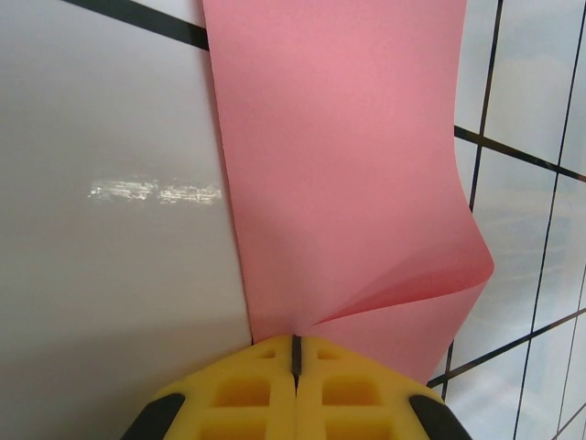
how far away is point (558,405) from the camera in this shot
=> 0.278 m
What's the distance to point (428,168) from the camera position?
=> 0.125 m
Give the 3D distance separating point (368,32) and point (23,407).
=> 0.113 m
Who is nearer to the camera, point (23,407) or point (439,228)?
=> point (23,407)
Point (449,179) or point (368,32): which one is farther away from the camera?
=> point (449,179)
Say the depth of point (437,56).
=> 0.120 m
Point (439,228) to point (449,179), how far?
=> 0.019 m
